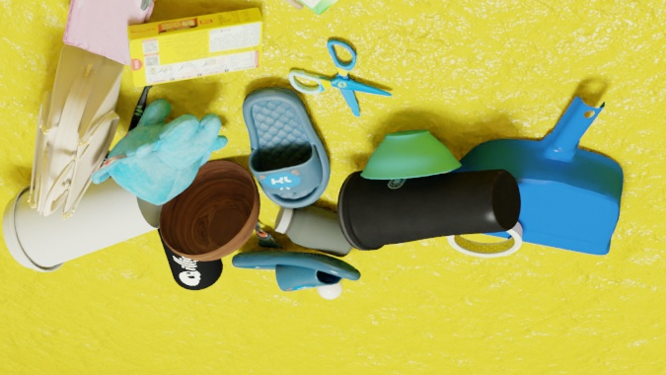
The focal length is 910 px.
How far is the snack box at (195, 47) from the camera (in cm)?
102.8
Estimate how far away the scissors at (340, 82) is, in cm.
107.8
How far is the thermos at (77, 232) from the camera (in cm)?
130.1
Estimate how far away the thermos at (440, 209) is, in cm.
112.0
